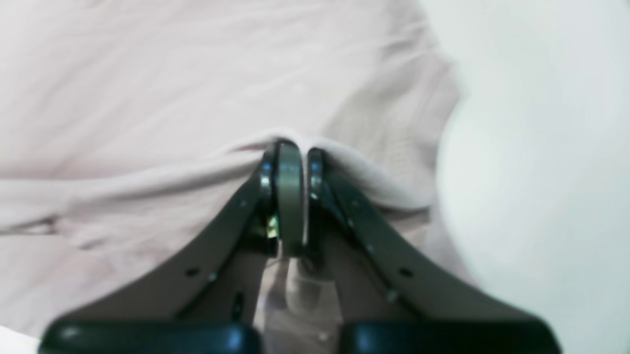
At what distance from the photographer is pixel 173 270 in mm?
59

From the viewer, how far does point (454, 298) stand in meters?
0.052

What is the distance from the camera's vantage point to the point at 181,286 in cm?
5.4

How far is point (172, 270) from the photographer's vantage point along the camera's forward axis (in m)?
0.059

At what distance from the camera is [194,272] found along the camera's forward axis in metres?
0.059

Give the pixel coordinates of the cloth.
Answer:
[147, 98]

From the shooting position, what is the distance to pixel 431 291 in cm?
5.4
